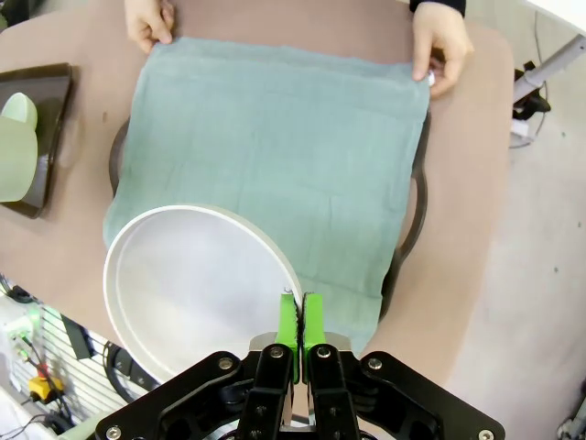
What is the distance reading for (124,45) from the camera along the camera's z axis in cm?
44.2

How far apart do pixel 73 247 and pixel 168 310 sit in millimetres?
417

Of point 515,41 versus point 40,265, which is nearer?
point 40,265

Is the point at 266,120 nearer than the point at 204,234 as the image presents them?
No

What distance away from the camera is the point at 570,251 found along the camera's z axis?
114.2cm

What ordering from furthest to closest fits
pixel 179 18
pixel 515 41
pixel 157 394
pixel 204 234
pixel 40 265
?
pixel 515 41 → pixel 40 265 → pixel 179 18 → pixel 204 234 → pixel 157 394

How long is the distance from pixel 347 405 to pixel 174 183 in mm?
404

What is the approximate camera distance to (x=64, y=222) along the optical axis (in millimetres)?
476

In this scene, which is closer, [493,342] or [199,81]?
[199,81]

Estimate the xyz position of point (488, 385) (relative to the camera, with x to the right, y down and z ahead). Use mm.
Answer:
(880, 728, 1233)

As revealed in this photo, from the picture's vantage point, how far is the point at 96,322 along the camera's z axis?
0.474 metres

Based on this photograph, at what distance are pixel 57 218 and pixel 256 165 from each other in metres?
0.384

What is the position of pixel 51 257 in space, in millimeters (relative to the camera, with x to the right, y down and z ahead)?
(-445, 54, 486)

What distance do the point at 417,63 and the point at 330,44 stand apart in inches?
4.74

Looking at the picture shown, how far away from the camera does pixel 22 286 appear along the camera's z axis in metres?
0.509

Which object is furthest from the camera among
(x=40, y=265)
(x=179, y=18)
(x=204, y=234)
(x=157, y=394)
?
(x=40, y=265)

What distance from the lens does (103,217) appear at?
45.9cm

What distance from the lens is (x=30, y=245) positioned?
19.57 inches

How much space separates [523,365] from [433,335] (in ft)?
4.250

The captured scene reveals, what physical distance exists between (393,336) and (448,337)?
0.075 meters

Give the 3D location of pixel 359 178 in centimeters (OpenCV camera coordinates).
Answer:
(7.4, -5.8, 38.8)

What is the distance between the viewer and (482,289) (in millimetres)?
1229

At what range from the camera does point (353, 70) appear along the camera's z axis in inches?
14.91
